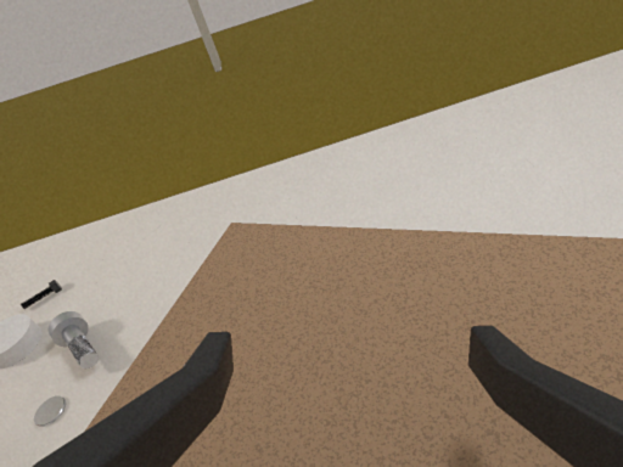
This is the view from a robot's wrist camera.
Compute the depth of the coin @ x=50, y=411 in camera coordinates. Give it in metres. Roughly is fine. Leave out the unit.
Answer: 0.25
Compute the depth of the bolt @ x=74, y=338 in camera coordinates. Give it in metres. Roughly is fine. Leave out the unit.
Answer: 0.27
Compute the depth of the bolt @ x=43, y=293 in camera coordinates. Give it in metres. Roughly is fine. Leave out the unit.
Answer: 0.34
Compute the depth of the surface at x=577, y=358 in camera coordinates. Give it in metres. Roughly is fine. Leave out the unit.
Answer: 0.14
Compute the depth of the surface at x=426, y=162 in camera coordinates. Give it in metres. Roughly is fine. Leave out the unit.
Answer: 0.36
Compute the depth of the surface at x=437, y=265 in camera coordinates. Give it in metres. Roughly is fine. Leave out the unit.
Answer: 0.18
To point the jaws dead-on at the coin @ x=50, y=411, how much should they move horizontally and vertically in the gripper frame (metres)? Roughly is fine. Leave out the unit. Positive means right and down.
Answer: -0.17, +0.11
Give the horizontal offset in the image from the fingertips to the bolt @ x=43, y=293. Give it in metres. Roughly is fine. Leave out the unit. Count right as positive.
Answer: -0.23
